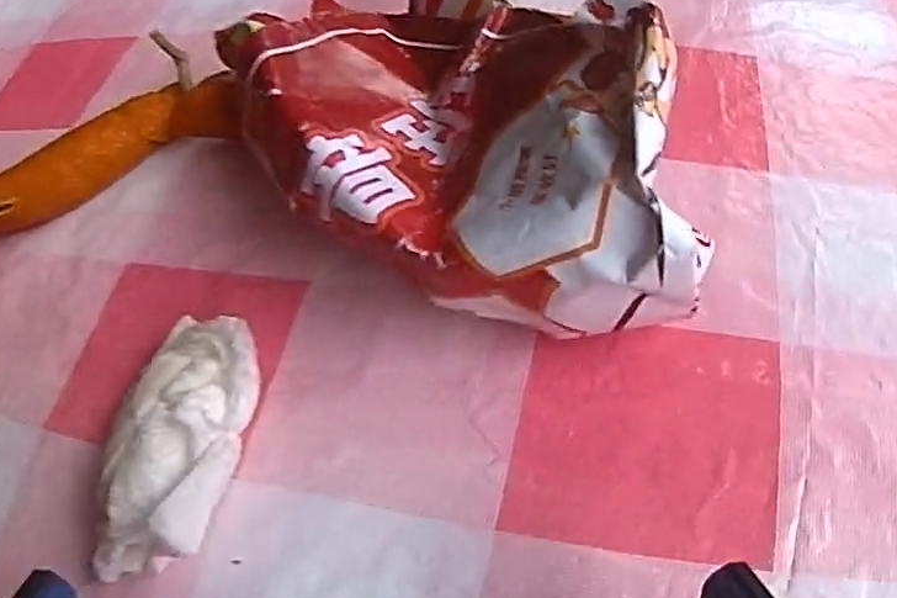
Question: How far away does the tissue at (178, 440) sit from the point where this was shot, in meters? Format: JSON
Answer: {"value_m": 0.147}

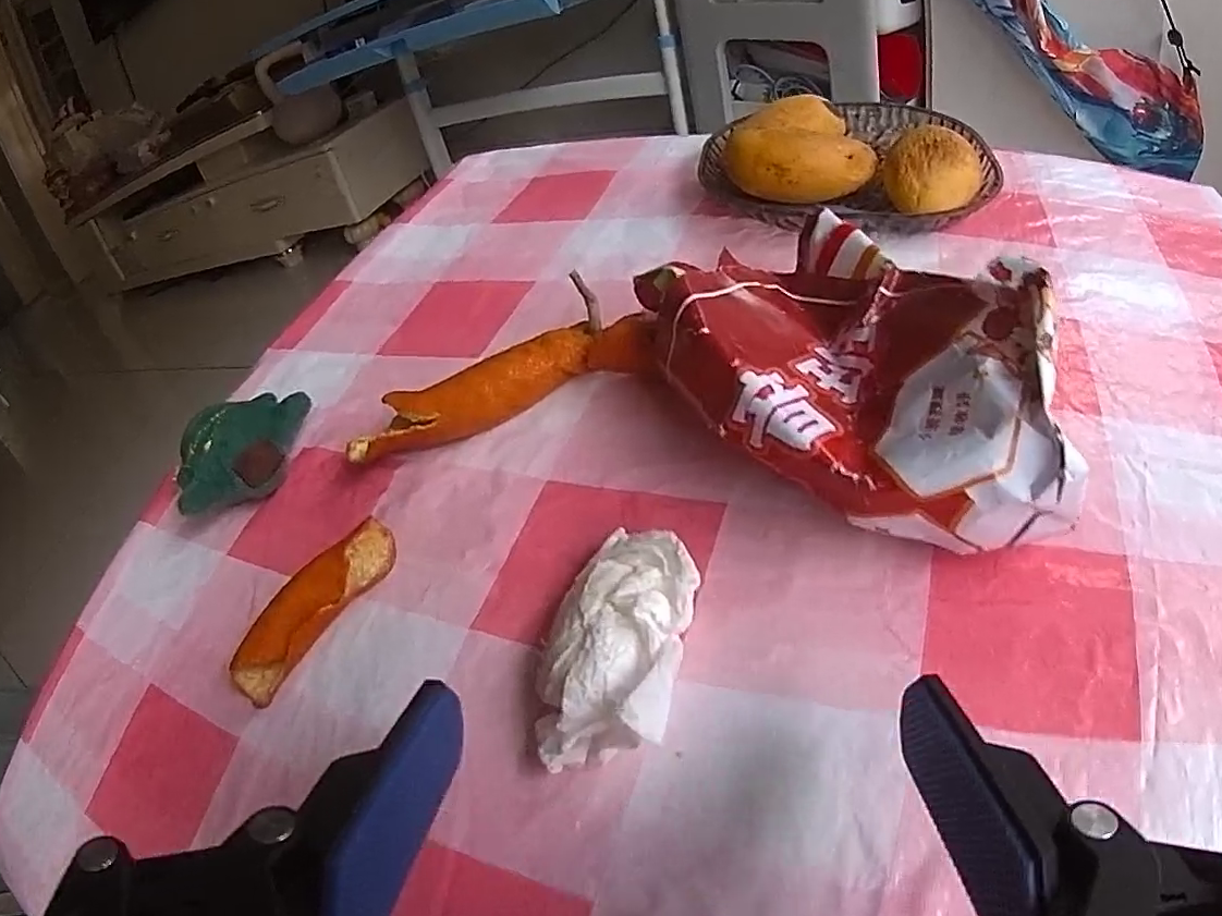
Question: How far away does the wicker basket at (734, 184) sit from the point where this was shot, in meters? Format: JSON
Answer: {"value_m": 0.281}

